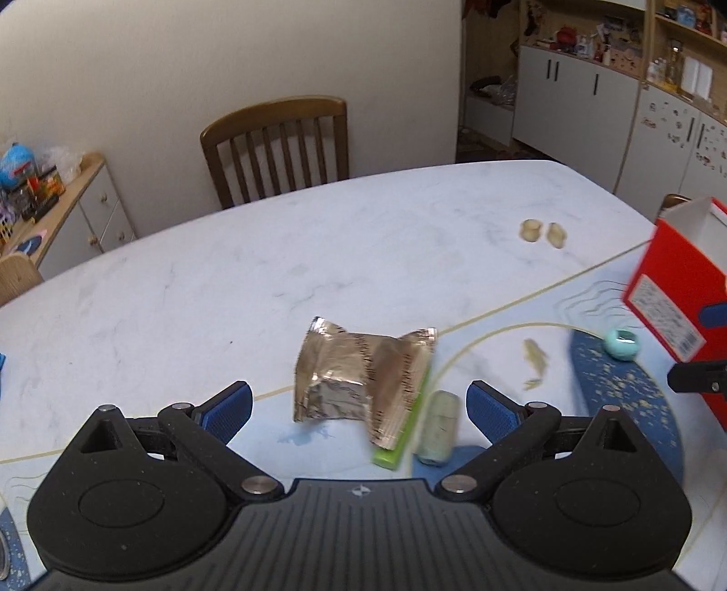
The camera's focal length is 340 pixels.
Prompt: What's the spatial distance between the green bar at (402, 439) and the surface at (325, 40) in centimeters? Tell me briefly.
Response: Roughly 111.5 centimetres in a straight line.

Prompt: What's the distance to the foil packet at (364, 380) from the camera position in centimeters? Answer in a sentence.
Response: The foil packet at (364, 380) sits about 20.2 centimetres away.

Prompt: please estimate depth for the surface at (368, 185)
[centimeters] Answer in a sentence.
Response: Its depth is about 47.4 centimetres.

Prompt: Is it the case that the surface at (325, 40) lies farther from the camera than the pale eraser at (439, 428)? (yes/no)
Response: yes

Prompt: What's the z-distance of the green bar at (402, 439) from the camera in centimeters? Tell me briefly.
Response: Maybe 20.6 centimetres.

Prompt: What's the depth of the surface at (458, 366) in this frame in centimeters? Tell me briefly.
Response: Close to 25.8 centimetres.

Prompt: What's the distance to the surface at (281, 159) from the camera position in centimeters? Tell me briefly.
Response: Depth: 101.8 centimetres.

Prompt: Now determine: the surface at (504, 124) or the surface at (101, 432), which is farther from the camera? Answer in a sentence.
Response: The surface at (504, 124) lies farther out.

